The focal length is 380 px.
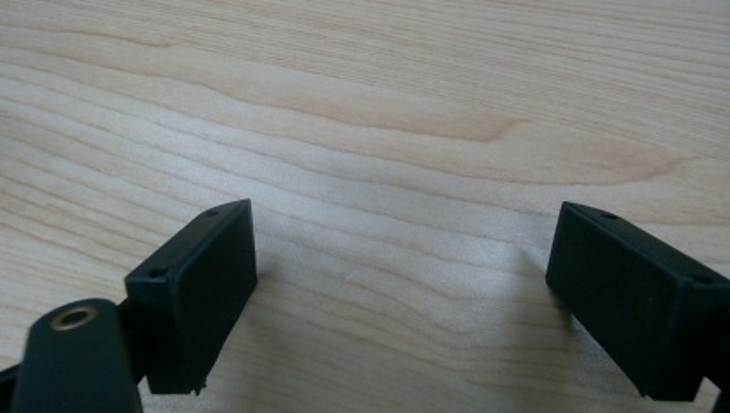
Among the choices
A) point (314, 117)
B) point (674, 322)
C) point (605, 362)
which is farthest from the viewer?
point (314, 117)

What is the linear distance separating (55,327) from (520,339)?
12.2 centimetres

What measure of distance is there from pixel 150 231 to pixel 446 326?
0.372 ft

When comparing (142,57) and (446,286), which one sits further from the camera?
(142,57)

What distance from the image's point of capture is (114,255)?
0.14m

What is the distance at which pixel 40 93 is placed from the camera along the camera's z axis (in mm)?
161

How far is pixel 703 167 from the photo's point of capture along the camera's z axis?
13.7 centimetres

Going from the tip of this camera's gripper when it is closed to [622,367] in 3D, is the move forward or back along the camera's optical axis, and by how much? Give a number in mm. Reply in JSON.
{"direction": "back", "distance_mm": 36}

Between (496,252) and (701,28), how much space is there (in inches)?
5.39

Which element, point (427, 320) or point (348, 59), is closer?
point (427, 320)

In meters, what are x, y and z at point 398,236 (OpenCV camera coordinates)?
(0.012, 0.011, 0.135)

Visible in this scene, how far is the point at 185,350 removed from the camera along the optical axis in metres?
0.07

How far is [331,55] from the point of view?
0.529 ft

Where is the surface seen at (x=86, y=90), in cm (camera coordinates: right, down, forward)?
(-12.0, -5.0, 16.0)

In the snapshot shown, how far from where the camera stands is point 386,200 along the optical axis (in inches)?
5.50

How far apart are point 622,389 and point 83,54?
0.25 meters

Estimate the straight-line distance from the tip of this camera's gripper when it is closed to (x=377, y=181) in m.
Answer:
0.03

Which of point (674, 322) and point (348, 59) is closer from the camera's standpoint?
point (674, 322)

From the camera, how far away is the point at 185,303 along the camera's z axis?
0.07 m

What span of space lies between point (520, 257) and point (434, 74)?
0.08 meters

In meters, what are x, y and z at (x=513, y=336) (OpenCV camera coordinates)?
(0.049, 0.043, 0.123)

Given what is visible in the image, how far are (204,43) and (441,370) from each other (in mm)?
165

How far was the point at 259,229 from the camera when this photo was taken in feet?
0.46

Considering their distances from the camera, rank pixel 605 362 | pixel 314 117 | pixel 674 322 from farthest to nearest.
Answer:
1. pixel 314 117
2. pixel 605 362
3. pixel 674 322

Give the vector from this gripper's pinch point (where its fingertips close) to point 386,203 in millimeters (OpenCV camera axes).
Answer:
(-1, -7, 27)

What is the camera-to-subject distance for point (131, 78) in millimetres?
161

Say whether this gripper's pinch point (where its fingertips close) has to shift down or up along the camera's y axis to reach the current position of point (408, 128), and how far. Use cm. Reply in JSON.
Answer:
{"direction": "up", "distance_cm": 3.7}
